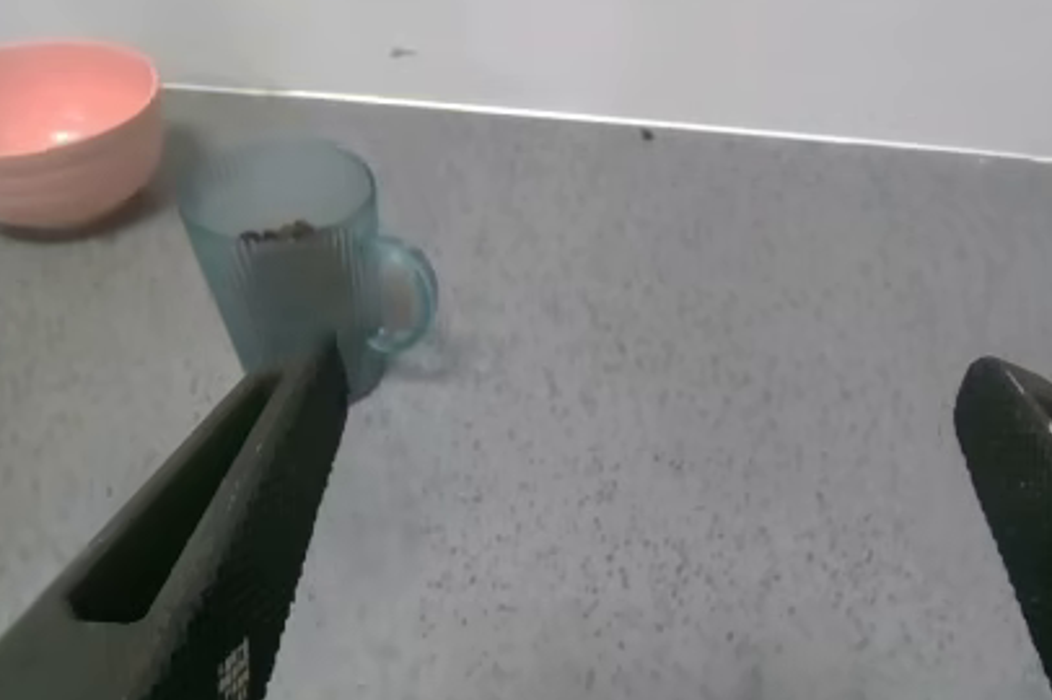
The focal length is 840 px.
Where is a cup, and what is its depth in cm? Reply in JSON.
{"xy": [288, 255], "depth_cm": 35.0}
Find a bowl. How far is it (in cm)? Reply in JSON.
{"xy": [19, 128], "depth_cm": 54.0}
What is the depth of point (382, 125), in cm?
63.5
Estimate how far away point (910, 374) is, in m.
0.470
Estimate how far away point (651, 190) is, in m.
0.593
